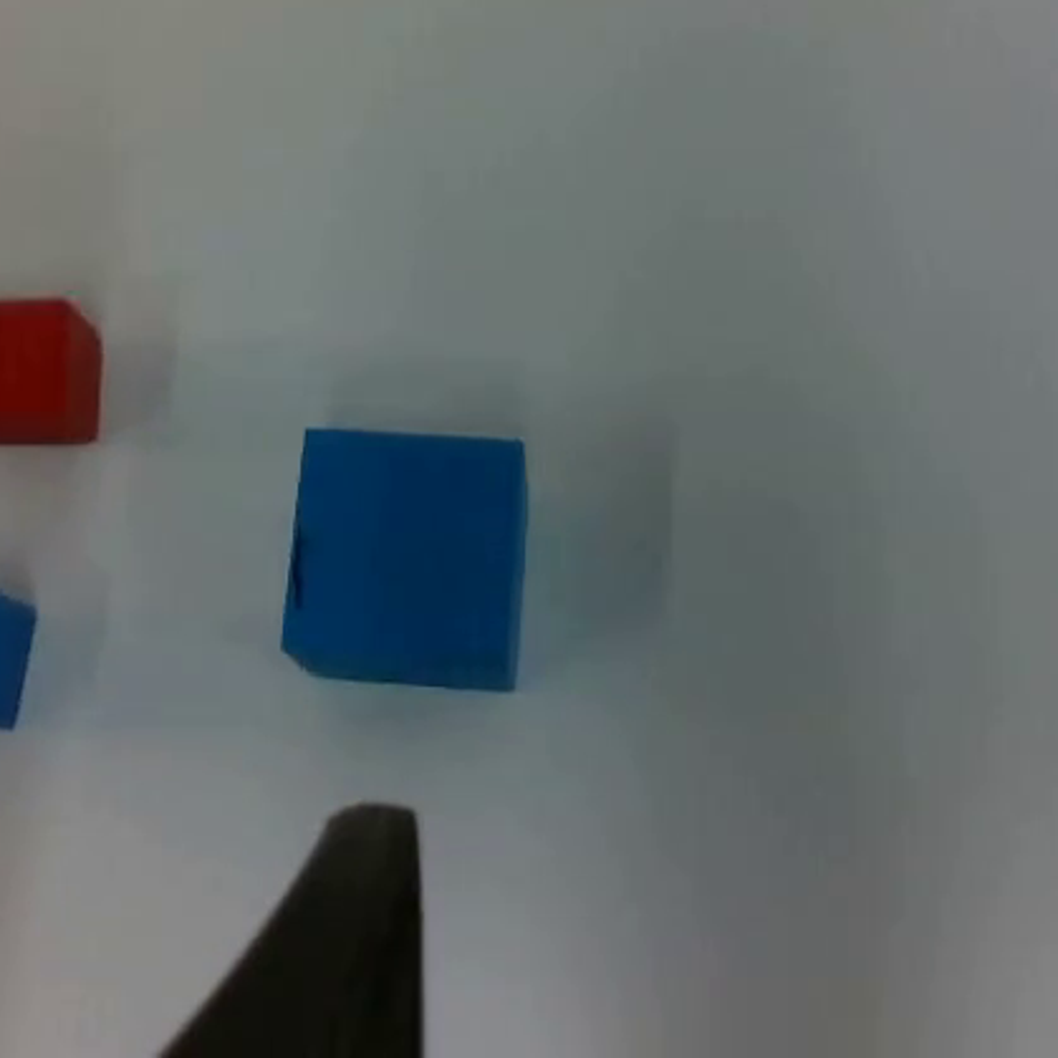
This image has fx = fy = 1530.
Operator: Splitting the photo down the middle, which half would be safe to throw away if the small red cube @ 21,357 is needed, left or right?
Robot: right
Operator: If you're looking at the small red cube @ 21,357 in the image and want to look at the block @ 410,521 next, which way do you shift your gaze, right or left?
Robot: right
